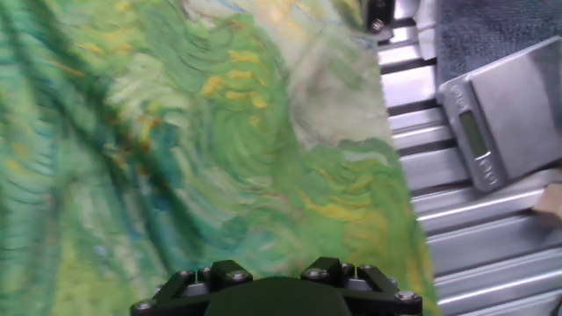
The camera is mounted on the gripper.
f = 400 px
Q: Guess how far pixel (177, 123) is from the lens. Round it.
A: 0.35 meters
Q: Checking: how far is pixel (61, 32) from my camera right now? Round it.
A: 0.34 meters
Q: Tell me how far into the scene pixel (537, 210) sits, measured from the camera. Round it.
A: 0.37 meters
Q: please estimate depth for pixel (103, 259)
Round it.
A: 0.34 meters
